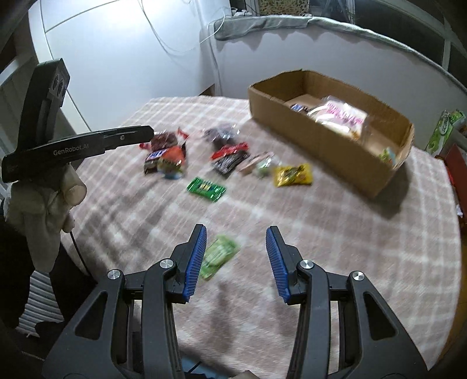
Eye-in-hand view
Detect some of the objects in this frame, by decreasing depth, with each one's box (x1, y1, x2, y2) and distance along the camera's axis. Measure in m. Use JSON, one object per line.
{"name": "red candy packet", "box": [211, 142, 249, 161], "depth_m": 0.249}
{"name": "black candy packet", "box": [212, 150, 250, 176], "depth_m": 0.239}
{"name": "cardboard box", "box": [248, 70, 414, 198], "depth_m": 0.230}
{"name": "green candy packet", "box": [187, 177, 226, 202], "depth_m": 0.222}
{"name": "yellow candy packet", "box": [274, 163, 313, 187], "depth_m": 0.209}
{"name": "green candy packet", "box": [200, 235, 240, 280], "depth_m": 0.171}

